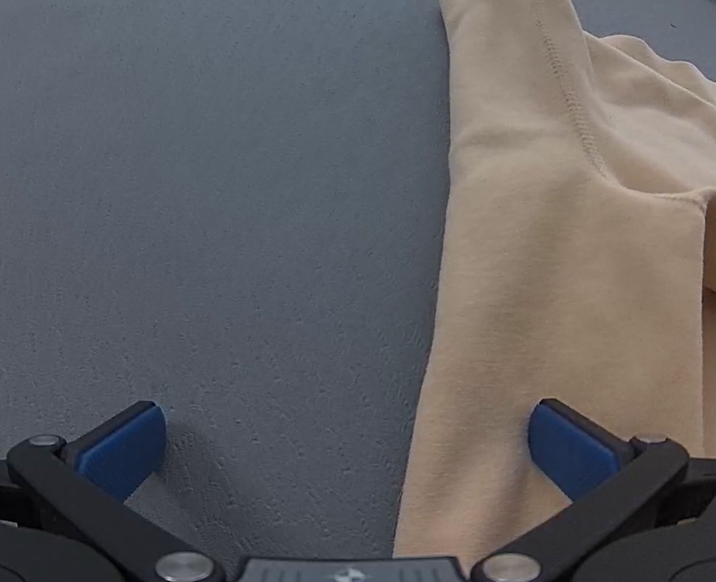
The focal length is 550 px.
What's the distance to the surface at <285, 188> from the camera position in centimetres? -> 19.0
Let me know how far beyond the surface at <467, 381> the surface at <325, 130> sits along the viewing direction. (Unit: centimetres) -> 6.0
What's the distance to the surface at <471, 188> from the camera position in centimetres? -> 17.0
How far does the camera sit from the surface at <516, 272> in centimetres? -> 15.2
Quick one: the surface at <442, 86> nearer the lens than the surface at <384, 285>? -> no
